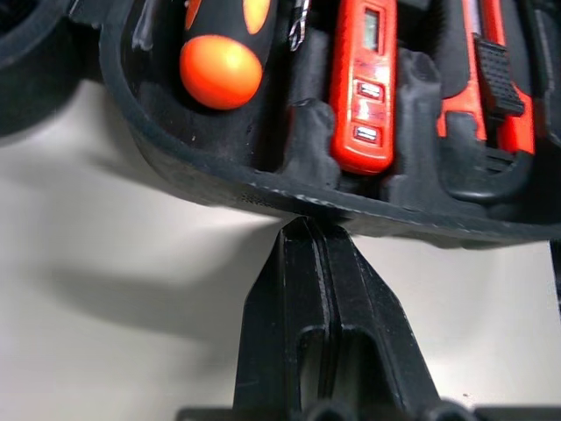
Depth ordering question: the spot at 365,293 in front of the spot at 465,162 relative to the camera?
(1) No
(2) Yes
2
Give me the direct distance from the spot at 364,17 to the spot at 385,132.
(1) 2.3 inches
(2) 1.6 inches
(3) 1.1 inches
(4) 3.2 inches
2
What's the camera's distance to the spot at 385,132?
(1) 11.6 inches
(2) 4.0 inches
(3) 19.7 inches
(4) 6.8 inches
2
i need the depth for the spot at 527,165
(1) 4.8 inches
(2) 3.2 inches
1
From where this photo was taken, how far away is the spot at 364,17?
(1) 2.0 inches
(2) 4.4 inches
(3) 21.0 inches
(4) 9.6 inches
2
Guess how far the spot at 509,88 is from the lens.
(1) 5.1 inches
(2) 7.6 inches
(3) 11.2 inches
1
